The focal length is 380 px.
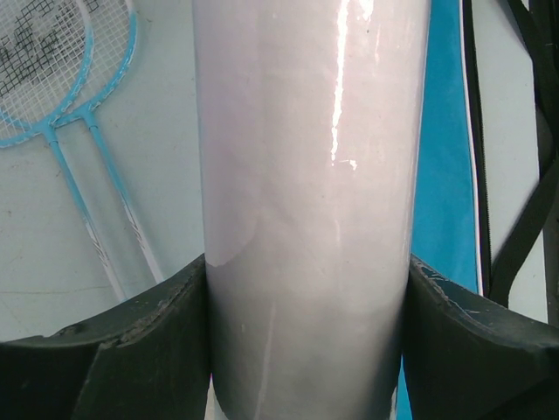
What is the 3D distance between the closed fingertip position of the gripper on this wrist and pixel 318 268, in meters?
0.06

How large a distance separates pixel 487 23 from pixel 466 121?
0.11 metres

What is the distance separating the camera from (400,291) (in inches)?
4.03

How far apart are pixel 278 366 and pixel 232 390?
0.02 meters

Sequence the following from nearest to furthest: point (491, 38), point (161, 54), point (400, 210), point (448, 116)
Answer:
point (400, 210) < point (448, 116) < point (491, 38) < point (161, 54)

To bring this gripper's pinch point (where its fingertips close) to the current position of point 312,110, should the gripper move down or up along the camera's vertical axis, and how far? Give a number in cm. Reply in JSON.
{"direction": "up", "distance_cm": 4.0}

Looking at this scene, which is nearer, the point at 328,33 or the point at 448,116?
the point at 328,33

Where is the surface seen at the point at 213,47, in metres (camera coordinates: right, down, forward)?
(-0.015, -0.038, 0.090)

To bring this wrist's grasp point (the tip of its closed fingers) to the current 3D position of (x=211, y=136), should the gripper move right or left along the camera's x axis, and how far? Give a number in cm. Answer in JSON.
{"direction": "left", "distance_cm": 2.8}

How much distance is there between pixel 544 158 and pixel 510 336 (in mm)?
311

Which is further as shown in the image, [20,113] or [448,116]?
[20,113]

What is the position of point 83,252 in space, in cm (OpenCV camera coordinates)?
(-18.6, 4.1, 37.4)

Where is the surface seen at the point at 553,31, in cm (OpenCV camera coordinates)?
(25.9, -16.9, 33.0)

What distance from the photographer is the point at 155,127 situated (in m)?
0.39

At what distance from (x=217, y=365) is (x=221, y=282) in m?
0.03

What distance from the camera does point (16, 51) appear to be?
17.66 inches

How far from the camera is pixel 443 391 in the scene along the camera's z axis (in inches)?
3.33

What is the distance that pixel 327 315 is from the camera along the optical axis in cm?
9.0

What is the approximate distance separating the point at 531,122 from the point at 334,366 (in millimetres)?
320

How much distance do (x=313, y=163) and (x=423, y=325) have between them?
0.06 meters

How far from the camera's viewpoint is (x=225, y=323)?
0.10 m

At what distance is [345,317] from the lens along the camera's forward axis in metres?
0.09

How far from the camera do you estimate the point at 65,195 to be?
39.5 cm

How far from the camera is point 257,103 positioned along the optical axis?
0.08 meters

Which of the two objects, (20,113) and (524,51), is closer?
(524,51)

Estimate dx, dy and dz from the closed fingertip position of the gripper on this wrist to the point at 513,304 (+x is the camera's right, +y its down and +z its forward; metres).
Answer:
(0.171, 0.055, 0.128)

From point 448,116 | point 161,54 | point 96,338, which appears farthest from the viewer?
point 161,54
